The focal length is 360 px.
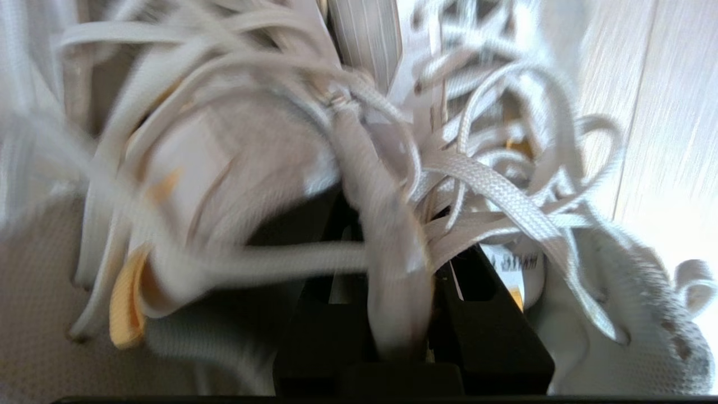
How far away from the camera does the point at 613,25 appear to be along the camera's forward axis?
0.19 metres

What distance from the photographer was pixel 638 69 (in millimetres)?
195

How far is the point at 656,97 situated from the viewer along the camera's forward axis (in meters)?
0.20

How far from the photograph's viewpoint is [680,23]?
19.1 centimetres

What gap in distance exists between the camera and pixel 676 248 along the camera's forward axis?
23.5 centimetres

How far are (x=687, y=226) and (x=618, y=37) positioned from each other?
13.5 centimetres

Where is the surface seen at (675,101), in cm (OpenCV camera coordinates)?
(17.9, -5.8, 20.3)

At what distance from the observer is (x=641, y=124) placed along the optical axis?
204mm

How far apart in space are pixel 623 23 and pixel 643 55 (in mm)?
22

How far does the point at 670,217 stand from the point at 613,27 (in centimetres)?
12.7

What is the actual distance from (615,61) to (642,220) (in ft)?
0.33

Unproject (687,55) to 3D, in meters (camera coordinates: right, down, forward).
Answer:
(0.180, -0.082, 0.197)

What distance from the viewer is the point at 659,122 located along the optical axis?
206mm

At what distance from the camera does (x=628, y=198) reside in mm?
218

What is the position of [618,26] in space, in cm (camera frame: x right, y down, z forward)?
(13.5, -9.3, 18.7)

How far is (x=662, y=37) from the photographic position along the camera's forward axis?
0.629 ft

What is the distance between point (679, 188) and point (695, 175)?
1.2 centimetres
